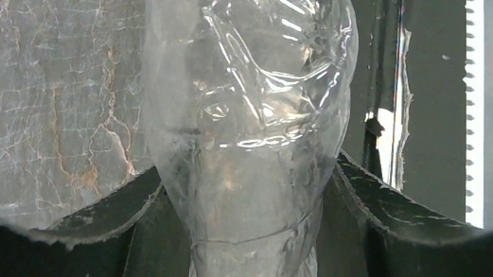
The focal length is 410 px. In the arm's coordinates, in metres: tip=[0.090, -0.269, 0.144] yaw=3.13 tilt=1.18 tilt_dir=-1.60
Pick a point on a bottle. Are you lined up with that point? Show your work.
Bottle: pixel (251, 41)
Where the gripper would land if lowered vertically: (256, 141)
Gap right in the picture ≈ -0.003 m
Gap up in the picture ≈ 0.007 m
Picture right, in the arm's axes = (cos(yaw), sin(yaw)) = (cos(3.13), sin(3.13)) = (-1.000, 0.012)
Picture up, in the arm's axes = (-sin(yaw), cos(yaw)) = (-0.012, -1.000)
Move = gap right × picture right + gap up × picture up = -0.003 × (-1.000, 0.012) + 0.007 × (-0.012, -1.000) = (0.003, -0.007) m
New position = tip + move = (0.090, -0.269) + (0.003, -0.007) = (0.093, -0.276) m
Length of the move = √(0.003² + (-0.007)²) = 0.008 m
Lined up (within 0.02 m)? 0.008 < 0.02, so yes
